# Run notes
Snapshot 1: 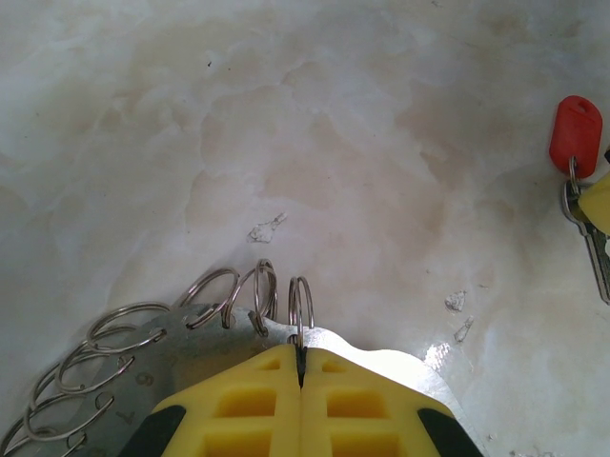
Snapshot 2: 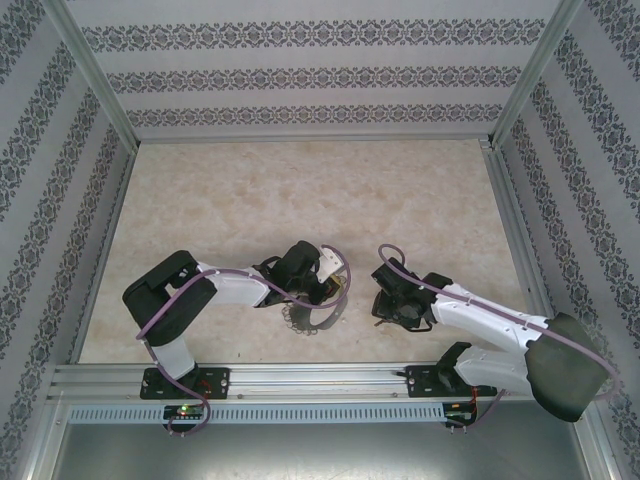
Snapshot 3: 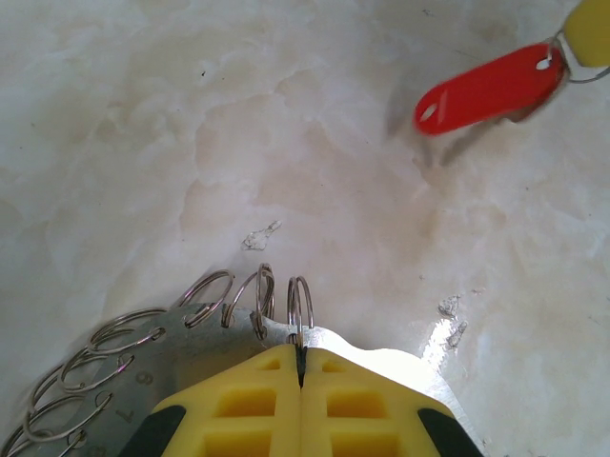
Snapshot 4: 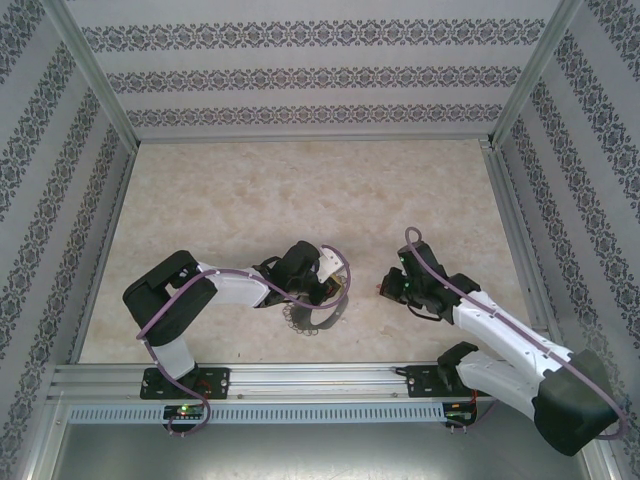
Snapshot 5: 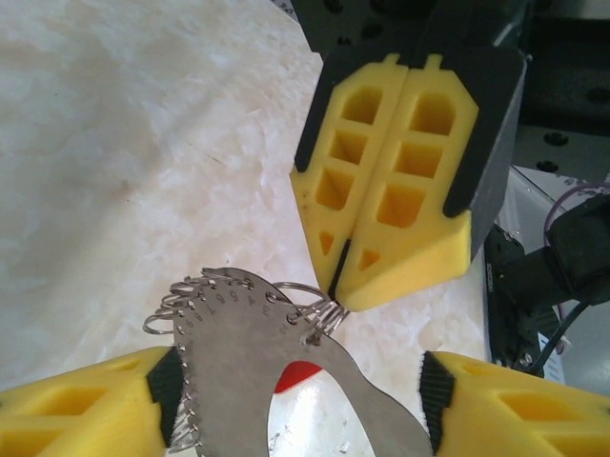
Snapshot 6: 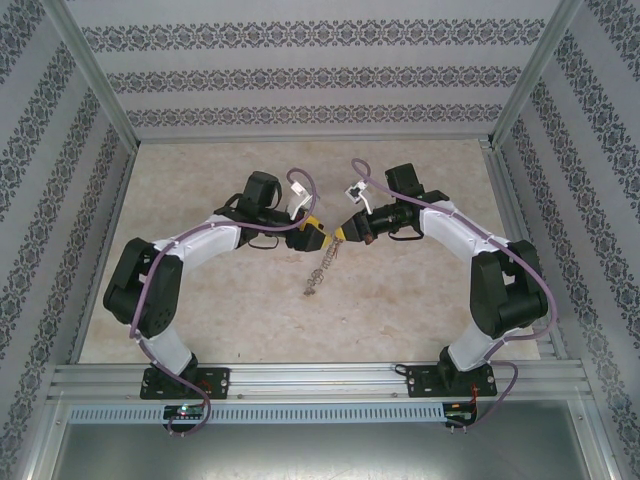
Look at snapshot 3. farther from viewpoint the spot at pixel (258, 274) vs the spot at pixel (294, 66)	the spot at pixel (294, 66)
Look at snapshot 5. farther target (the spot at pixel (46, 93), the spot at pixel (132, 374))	the spot at pixel (46, 93)
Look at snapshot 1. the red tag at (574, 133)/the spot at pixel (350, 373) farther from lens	the red tag at (574, 133)
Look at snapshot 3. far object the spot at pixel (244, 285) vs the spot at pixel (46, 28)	the spot at pixel (46, 28)
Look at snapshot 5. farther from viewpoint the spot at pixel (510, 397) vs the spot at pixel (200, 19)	the spot at pixel (200, 19)
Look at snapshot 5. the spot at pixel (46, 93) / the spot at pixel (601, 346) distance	689 mm
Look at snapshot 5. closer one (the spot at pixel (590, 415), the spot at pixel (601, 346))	the spot at pixel (590, 415)
